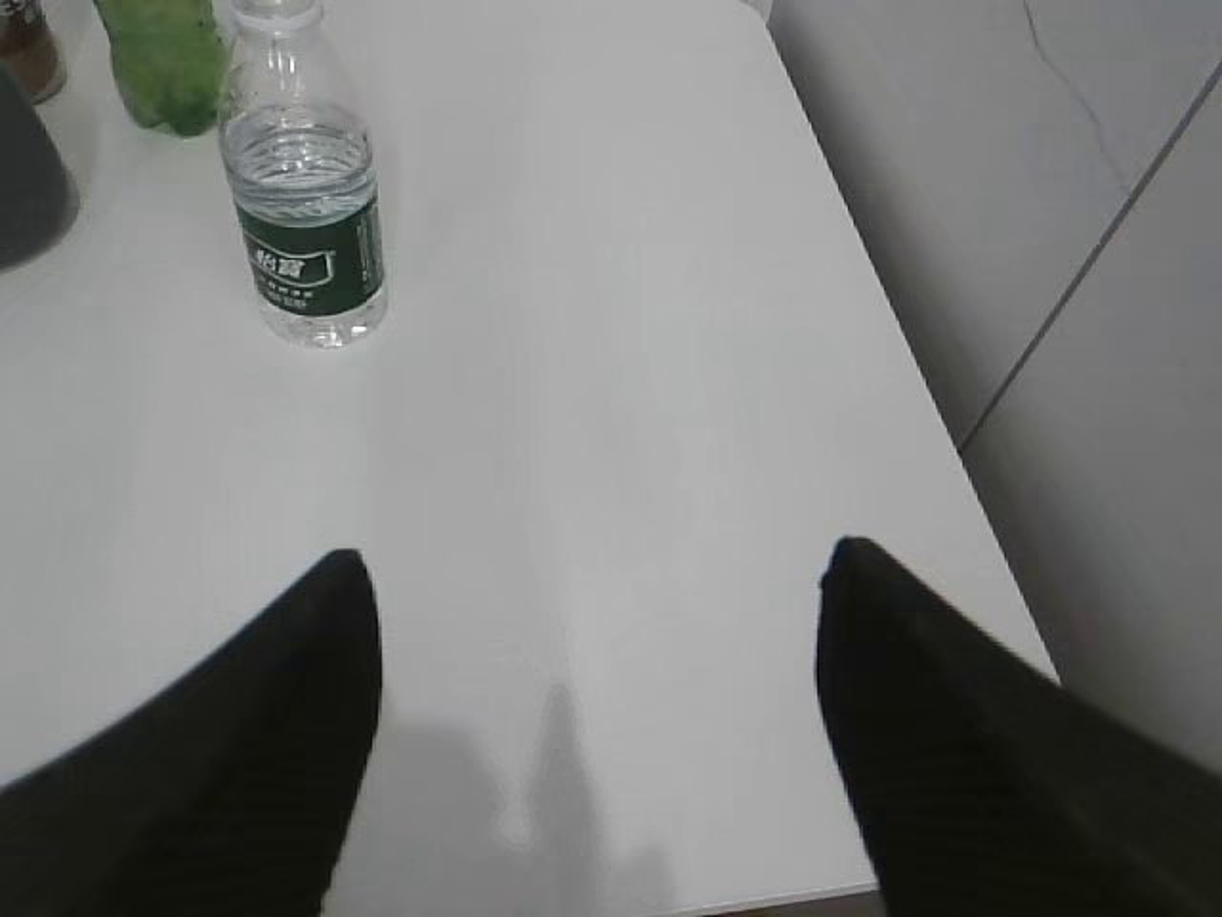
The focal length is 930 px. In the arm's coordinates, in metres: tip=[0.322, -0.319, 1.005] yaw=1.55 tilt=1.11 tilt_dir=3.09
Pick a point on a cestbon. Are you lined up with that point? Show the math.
Cestbon: at (308, 201)
Going straight down, the gripper lands: below the image
Gap right in the image ≈ -0.110 m
Gap up in the image ≈ 0.262 m
Image right, in the arm's axes = (cos(yaw), sin(yaw)) = (cos(1.55), sin(1.55)) = (0.021, 1.000)
Image up, in the arm's axes = (-sin(yaw), cos(yaw)) = (-1.000, 0.021)
Move = gap right × image right + gap up × image up = -0.110 × (0.021, 1.000) + 0.262 × (-1.000, 0.021) = (-0.264, -0.104) m
Goal = tip + move = (0.322, -0.319) + (-0.264, -0.104) = (0.058, -0.423) m
Length of the move = √((-0.264)² + (-0.104)²) = 0.284 m
Lined up (within 0.02 m)? 0.284 ≥ 0.02, so no
